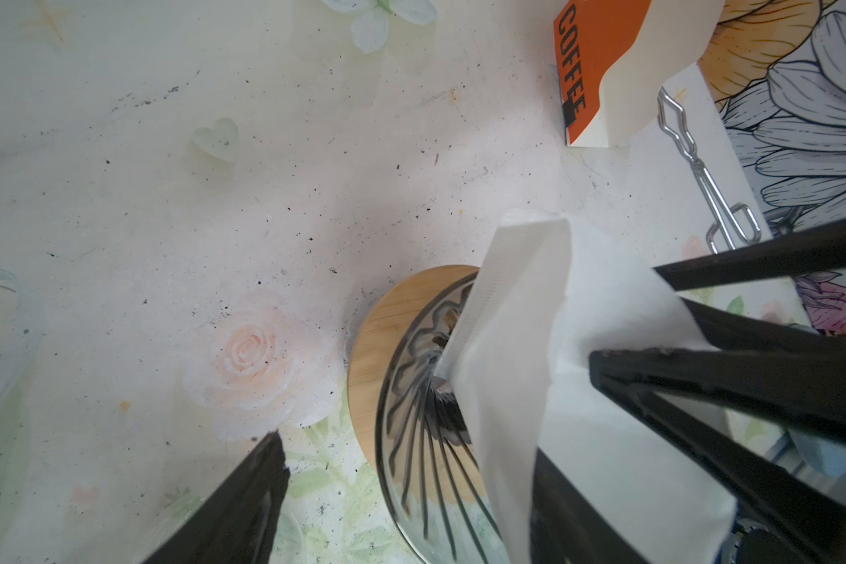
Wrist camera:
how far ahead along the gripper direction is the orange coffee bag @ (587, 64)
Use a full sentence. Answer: The remaining forward travel before the fingers are even with the orange coffee bag @ (587, 64) is 26.6 centimeters.
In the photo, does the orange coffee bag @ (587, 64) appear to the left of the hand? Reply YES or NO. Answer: NO
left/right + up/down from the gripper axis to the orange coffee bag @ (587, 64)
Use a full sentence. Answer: The sideways and vertical offset from the gripper's axis to the orange coffee bag @ (587, 64) is 17.4 centimeters to the right and 11.5 centimeters up.
